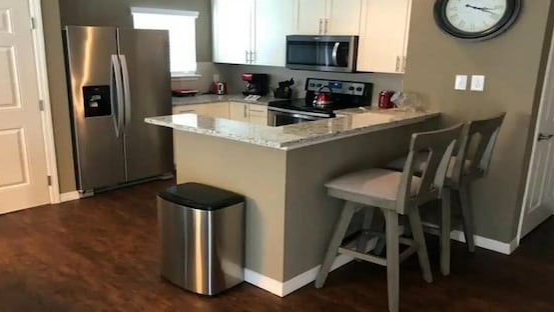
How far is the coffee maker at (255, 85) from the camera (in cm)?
561.3
